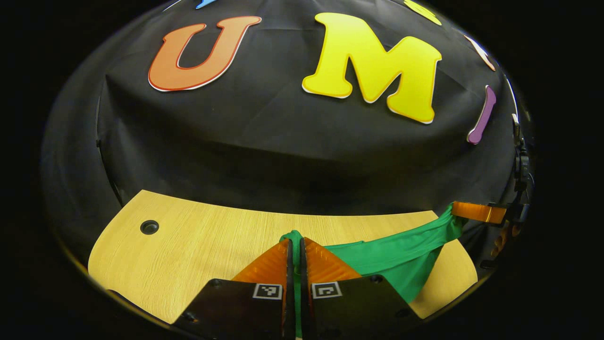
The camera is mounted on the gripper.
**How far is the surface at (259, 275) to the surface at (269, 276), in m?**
0.007 metres

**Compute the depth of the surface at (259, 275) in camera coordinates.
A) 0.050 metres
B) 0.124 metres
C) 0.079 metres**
C

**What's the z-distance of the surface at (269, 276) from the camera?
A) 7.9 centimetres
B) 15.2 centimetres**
A

